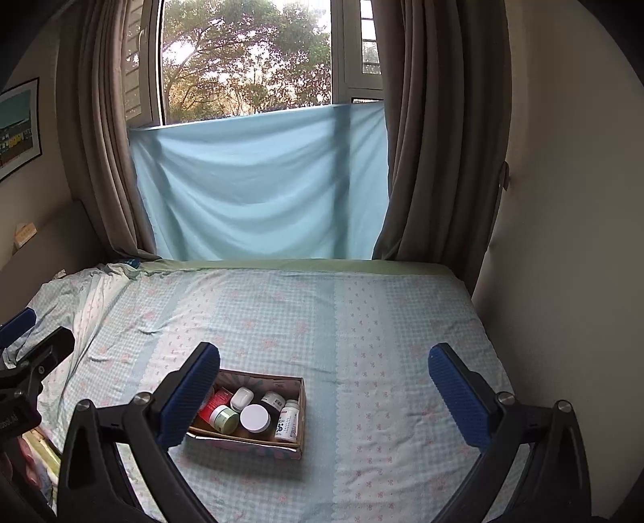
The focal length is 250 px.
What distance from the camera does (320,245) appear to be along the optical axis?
1242mm

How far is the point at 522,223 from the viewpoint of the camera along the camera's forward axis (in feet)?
2.155

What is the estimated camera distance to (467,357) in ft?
2.046

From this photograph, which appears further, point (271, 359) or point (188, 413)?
point (271, 359)

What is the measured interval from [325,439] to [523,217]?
0.949m

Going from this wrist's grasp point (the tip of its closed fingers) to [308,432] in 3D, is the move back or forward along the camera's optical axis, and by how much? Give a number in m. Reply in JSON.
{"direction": "forward", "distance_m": 0.376}

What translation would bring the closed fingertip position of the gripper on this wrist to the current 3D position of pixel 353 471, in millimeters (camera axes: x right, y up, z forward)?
(70, -401, 289)

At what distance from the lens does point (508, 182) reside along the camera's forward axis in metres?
0.693

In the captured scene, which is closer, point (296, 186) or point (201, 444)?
point (201, 444)

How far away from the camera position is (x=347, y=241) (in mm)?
1224

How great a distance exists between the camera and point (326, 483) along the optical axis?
15.59 inches

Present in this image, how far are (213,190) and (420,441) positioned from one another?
50.15 inches

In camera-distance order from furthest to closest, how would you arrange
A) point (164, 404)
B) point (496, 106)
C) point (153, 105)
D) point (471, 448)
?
1. point (153, 105)
2. point (496, 106)
3. point (471, 448)
4. point (164, 404)

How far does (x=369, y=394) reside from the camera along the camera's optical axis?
1.894 ft

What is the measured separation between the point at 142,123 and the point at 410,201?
4.399 ft

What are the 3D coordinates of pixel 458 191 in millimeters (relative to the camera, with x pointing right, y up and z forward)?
(538, 331, 822)

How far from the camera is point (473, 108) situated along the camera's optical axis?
1.938 feet

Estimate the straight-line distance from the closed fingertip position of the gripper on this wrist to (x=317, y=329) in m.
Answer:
0.633

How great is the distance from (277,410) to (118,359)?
0.625m

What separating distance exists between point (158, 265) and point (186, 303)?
0.383 metres

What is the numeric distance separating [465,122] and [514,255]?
1.725 feet

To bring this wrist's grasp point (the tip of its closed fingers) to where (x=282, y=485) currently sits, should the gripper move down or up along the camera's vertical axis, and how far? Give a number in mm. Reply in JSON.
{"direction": "down", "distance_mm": 426}

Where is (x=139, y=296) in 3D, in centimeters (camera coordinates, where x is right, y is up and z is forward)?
(-80.1, -9.0, 86.7)

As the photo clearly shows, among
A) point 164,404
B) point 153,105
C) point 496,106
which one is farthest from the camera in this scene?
point 153,105

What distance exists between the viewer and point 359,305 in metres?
0.821

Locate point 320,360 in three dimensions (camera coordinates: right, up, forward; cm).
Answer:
(-0.1, -23.7, 66.5)

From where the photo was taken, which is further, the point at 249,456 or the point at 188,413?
the point at 249,456
